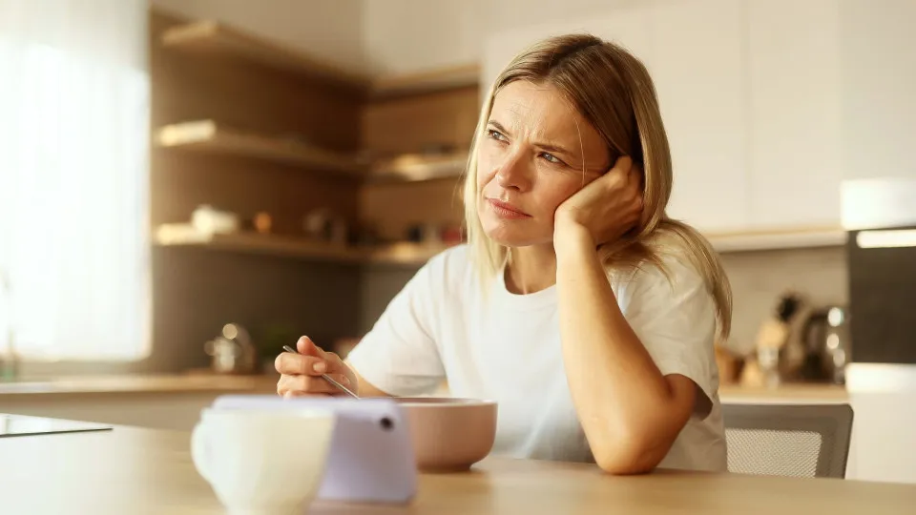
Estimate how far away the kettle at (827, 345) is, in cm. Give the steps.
Opposite edges: (826, 306), (825, 382)
True span ~ 25.8 cm
Span in pixels = sqrt((826 - 825)**2 + (382 - 306)**2) = 76 px
Focal length ~ 980 px
Distance = focal length * true span / span in pixels = 980 * 25.8 / 76 = 332.7 cm
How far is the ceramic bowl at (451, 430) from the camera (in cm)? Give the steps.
Opposite edges: (396, 403), (496, 403)
True span ~ 9.6 cm
Span in pixels = 496 - 396 = 100 px
Distance = focal length * true span / span in pixels = 980 * 9.6 / 100 = 94.1 cm
